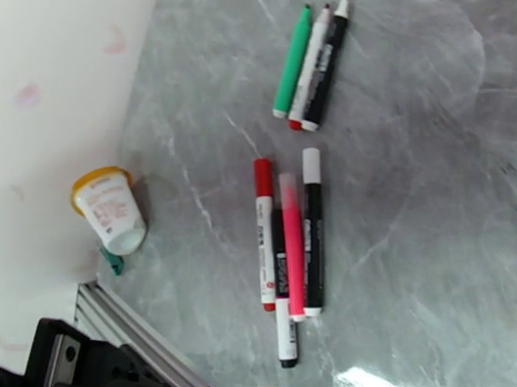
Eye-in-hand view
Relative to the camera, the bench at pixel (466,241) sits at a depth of 10.0 in.
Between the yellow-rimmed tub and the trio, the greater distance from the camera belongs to the yellow-rimmed tub.
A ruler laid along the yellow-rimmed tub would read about 5.1 in.
